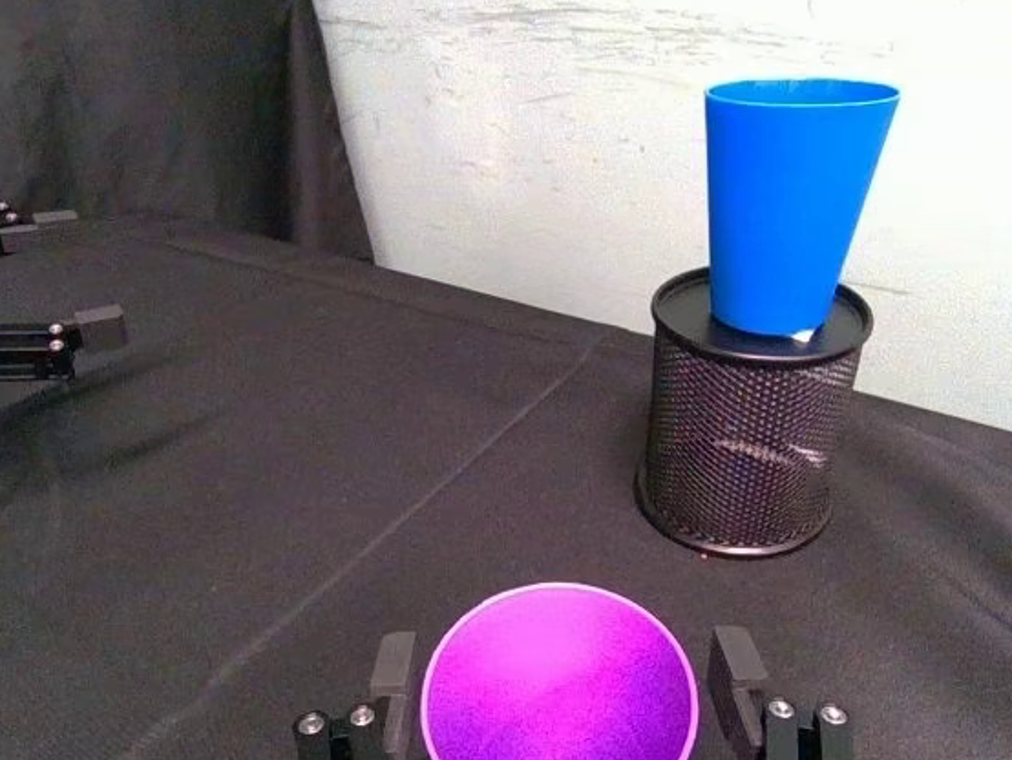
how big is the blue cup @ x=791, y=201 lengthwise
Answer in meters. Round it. 0.10 m
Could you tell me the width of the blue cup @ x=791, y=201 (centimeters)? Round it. 5 cm
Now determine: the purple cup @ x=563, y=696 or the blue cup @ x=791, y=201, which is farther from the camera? the blue cup
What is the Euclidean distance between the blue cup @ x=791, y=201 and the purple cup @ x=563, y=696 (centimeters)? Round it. 17 cm
